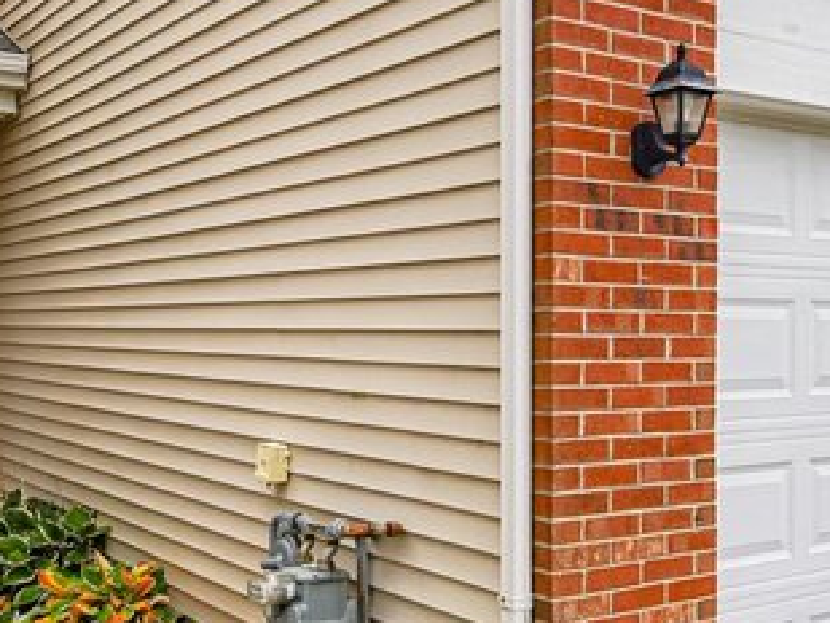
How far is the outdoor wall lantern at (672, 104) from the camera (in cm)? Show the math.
Endpoints: (689, 50), (638, 178)
True size ≈ 37.8 cm
Size in pixels = √((689 - 638)² + (178 - 50)²) = 138 px
Focal length ≈ 1250 px
Distance from the camera = focal length × true size / size in pixels = 1250 × 37.8 / 138 = 342.4 cm
